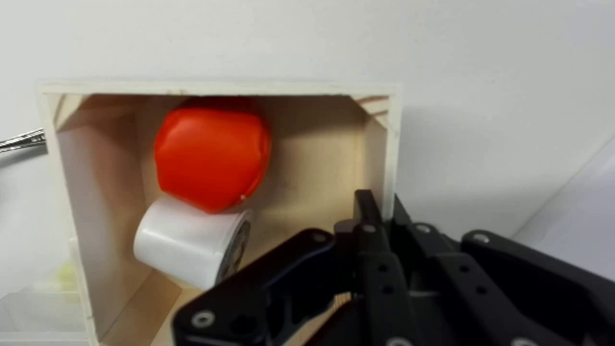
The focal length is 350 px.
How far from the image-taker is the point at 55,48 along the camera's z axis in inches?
9.14

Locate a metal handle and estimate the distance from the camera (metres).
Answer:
(27, 139), 0.256 metres

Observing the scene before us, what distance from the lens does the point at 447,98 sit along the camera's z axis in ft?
0.811

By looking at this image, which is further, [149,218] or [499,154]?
[499,154]

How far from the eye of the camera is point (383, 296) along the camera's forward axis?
8.6cm

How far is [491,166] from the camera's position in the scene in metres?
0.269

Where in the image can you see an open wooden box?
(221, 89)

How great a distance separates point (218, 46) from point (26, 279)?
10.51 inches

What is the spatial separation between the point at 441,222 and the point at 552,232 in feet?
0.309

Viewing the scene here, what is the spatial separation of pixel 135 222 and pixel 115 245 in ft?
0.062

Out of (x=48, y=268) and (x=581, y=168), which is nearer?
(x=581, y=168)

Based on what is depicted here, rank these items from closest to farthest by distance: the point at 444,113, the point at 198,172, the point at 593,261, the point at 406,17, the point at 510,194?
the point at 198,172
the point at 406,17
the point at 444,113
the point at 510,194
the point at 593,261

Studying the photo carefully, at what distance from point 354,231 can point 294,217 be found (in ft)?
0.239

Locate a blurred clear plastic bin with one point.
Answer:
[41, 314]

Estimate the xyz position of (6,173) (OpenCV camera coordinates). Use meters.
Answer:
(-0.231, -0.001, 0.268)

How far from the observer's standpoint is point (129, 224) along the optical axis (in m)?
0.173

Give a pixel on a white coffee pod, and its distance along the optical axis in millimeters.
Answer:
[183,242], 153 millimeters

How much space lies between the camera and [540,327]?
0.244 ft

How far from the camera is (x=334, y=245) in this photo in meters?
0.119

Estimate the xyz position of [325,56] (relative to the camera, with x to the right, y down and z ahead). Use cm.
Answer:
(1.0, -7.9, 23.5)

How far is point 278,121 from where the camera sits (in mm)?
183
